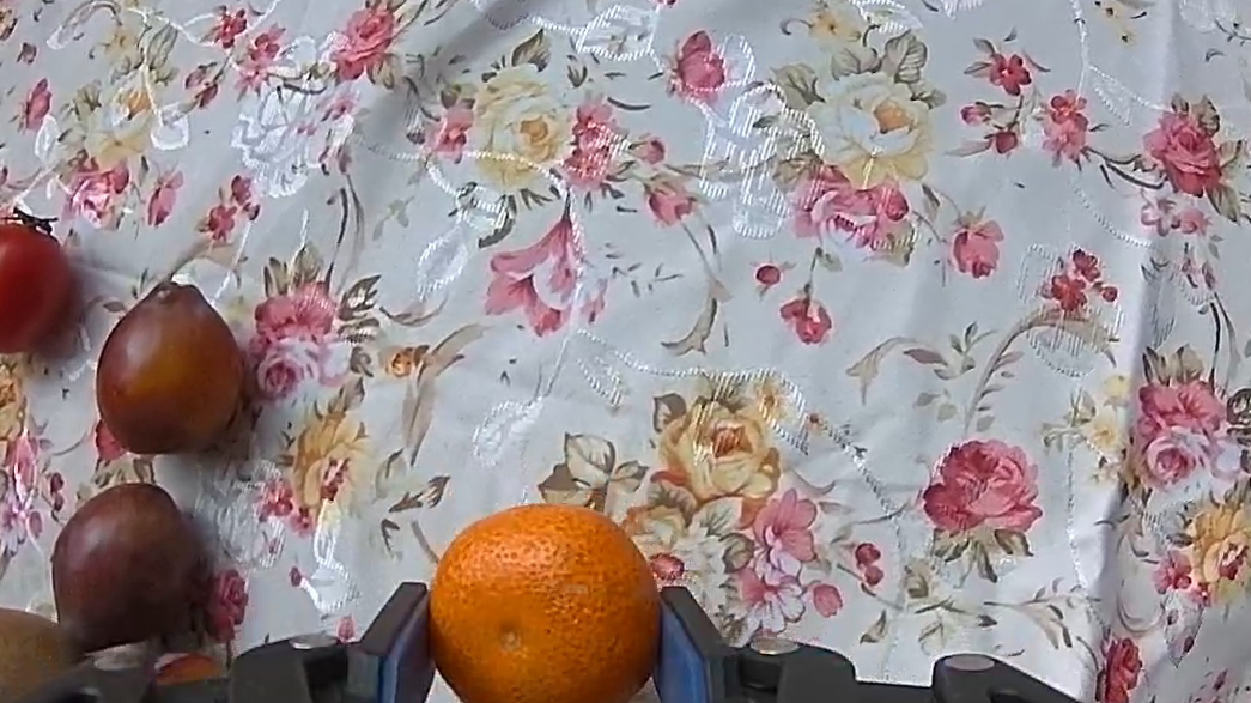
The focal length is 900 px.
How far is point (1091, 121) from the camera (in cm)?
18.1
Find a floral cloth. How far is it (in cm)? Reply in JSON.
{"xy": [751, 80], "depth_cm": 19.6}
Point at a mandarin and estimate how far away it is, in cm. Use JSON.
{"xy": [544, 599], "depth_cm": 11.9}
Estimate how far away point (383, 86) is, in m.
0.205
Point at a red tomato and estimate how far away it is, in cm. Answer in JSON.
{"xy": [12, 280], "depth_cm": 19.8}
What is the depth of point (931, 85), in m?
0.189
